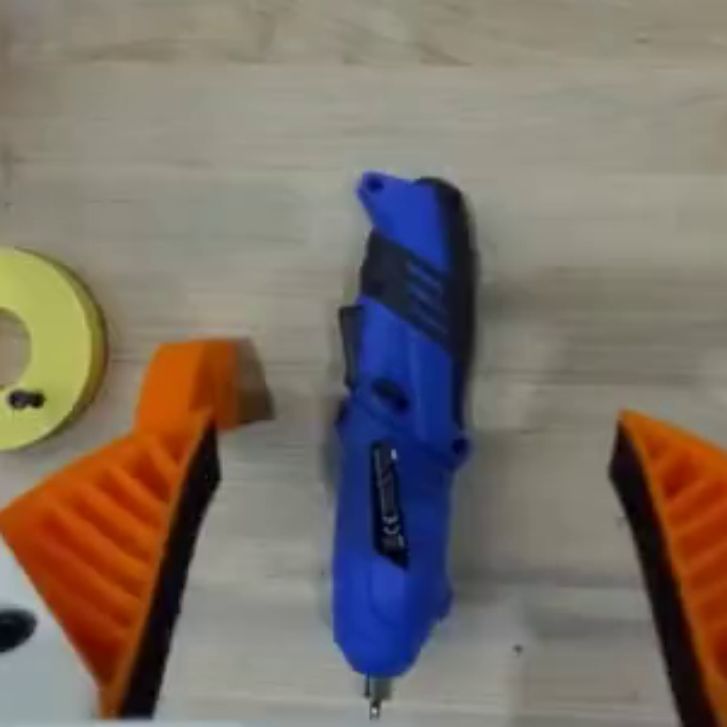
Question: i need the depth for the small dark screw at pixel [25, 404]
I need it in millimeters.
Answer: Estimated at 369 mm.

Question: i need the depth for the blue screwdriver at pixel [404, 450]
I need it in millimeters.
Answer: Estimated at 347 mm.

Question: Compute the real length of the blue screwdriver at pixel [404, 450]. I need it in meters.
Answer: 0.214 m, roughly.

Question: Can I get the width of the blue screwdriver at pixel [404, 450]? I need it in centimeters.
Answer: Approximately 5.3 cm.

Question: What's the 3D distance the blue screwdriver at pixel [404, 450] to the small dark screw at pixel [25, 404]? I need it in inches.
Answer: Close to 6.3 in.

